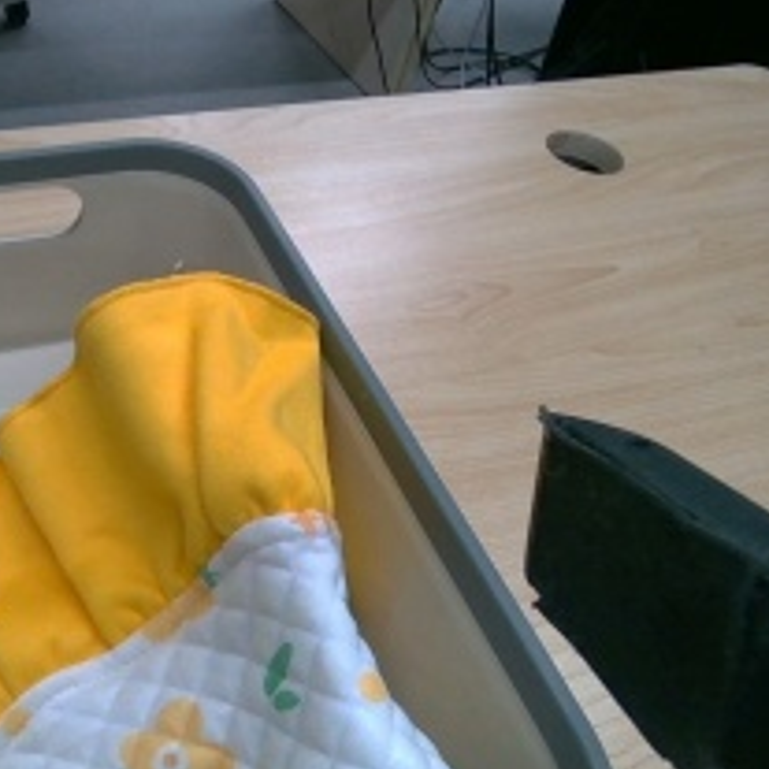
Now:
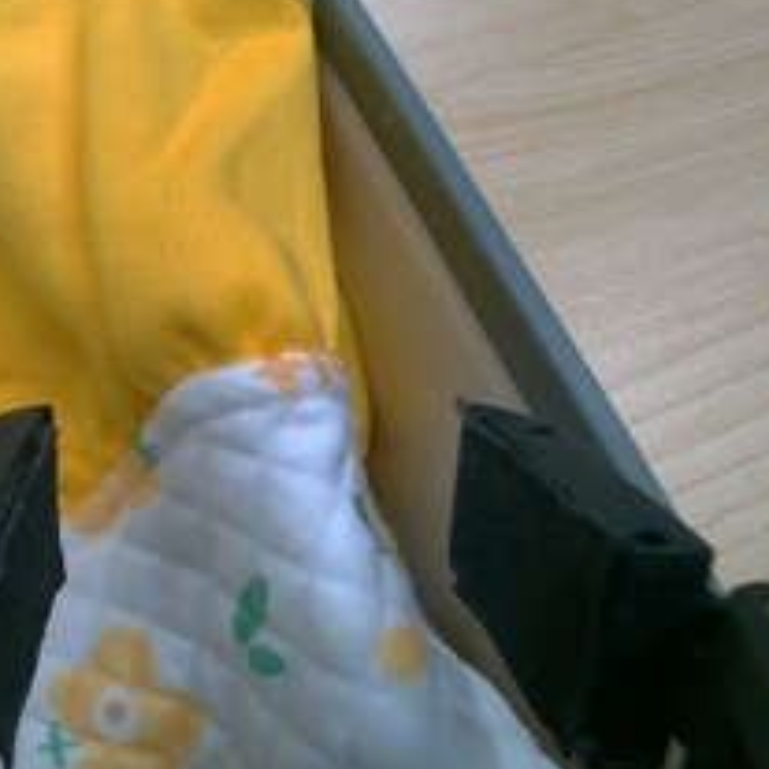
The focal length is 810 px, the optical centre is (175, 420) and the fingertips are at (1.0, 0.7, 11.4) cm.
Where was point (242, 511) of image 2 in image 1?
[277, 604]
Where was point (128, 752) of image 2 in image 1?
out of view
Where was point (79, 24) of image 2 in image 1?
[195, 325]
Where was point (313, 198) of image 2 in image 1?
[319, 436]
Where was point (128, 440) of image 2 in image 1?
[196, 570]
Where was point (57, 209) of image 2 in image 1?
[176, 422]
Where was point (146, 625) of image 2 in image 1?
[197, 697]
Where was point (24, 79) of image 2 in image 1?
[162, 350]
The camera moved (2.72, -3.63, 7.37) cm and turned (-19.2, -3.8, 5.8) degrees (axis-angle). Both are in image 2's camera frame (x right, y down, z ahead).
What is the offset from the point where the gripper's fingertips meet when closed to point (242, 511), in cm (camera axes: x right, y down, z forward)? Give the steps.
Match in image 1: (277, 604)
Lens distortion: small
Without the rotation = (277, 604) rotated by (19.2, 3.8, -5.8) degrees = (335, 316)
Shift in y = 316 − 511 = -195 px
Pixels from centre = 316 − 420 = -104 px
Depth = (focal length × move down − pixels from centre × move ahead) / shift = (810 × (-3.63) − (-104) × 7.37) / (-195) = (-2940.3 − (-766.48)) / (-195) = -2173.82 / (-195) = 11.1 cm
Right of the camera = (x − centre x) × depth / focal length = (242 − 175) × 11.1 / 810 = 0.9 cm
Down from the camera = (y − centre y) × depth / focal length = (511 − 420) × 11.1 / 810 = 1.2 cm
From the fingertips = (right, down, depth) − fingertips = (0.9, 1.2, 11.1) − (1.0, 0.7, 11.4) = (-0.1, 0.5, -0.3) cm
Between the fingers? yes
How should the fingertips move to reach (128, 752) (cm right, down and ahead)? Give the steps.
Match in image 1: out of view, so can't triangulate
Depth by eye ≈ 13.6 cm
Right of the camera = (x − centre x) × depth / focal length = (128 − 175) × 13.6 / 810 = -0.8 cm
Down from the camera = (y − centre y) × depth / focal length = (752 − 420) × 13.6 / 810 = 5.6 cm
From the fingertips = (right, down, depth) − fingertips = (-0.8, 5.6, 13.6) − (1.0, 0.7, 11.4) = (-1.8, 4.9, 2.2) cm
Between the fingers? no
